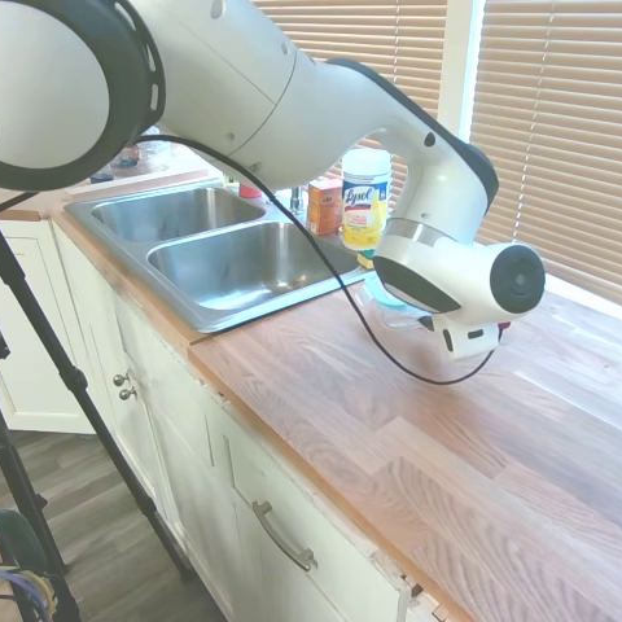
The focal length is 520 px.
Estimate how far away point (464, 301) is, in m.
0.543
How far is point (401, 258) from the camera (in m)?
0.532
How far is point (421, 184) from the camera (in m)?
0.547
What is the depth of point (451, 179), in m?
0.536
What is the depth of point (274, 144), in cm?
36.0
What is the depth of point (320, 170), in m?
0.395
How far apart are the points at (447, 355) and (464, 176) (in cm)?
28.1
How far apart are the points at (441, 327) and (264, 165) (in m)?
0.429
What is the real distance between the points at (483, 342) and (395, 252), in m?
0.200
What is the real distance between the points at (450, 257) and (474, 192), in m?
0.080
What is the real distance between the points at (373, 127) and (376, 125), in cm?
0.4
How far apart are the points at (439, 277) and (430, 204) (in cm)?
7.8
